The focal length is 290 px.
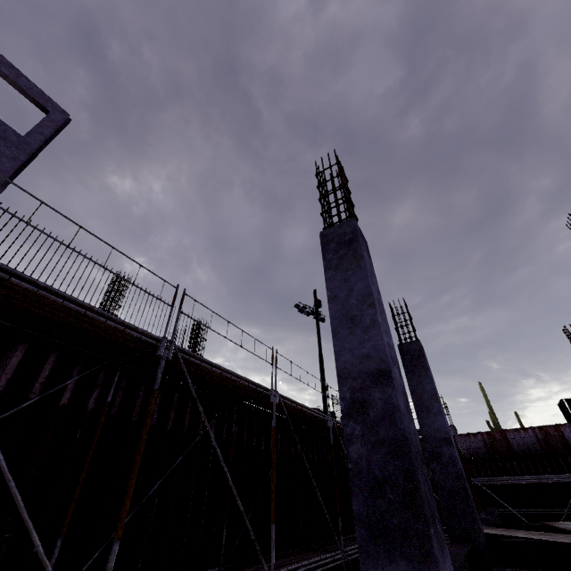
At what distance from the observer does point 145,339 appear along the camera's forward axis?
17.9ft

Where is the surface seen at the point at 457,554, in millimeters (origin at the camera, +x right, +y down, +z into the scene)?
(2427, 3802, 4035)

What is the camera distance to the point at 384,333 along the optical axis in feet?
11.1

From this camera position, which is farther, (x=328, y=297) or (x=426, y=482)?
(x=328, y=297)

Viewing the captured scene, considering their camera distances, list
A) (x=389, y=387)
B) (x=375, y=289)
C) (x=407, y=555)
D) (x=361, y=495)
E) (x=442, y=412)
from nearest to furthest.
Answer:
(x=407, y=555), (x=361, y=495), (x=389, y=387), (x=375, y=289), (x=442, y=412)

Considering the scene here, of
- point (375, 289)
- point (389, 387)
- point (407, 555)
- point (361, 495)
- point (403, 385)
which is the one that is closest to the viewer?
point (407, 555)

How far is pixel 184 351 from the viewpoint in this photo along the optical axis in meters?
6.37

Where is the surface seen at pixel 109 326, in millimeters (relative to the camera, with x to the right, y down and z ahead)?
(-3298, 760, 5344)

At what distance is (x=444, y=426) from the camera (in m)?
6.57

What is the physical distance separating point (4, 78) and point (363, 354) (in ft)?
57.0

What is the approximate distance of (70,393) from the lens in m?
5.49

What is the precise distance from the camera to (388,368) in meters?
3.00

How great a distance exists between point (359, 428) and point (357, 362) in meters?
0.67

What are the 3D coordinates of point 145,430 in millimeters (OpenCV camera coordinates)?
(-2380, 2472, 4867)

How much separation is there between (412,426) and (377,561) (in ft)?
3.87

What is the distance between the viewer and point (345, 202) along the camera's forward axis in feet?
15.8

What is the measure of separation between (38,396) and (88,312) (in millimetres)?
1896

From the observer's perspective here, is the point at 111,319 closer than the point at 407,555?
No

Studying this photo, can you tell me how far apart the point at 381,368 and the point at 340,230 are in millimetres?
2242

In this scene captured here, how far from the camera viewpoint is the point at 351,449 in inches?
110

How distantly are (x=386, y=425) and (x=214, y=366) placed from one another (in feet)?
16.8

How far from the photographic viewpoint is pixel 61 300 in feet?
14.5

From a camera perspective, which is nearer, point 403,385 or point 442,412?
point 403,385
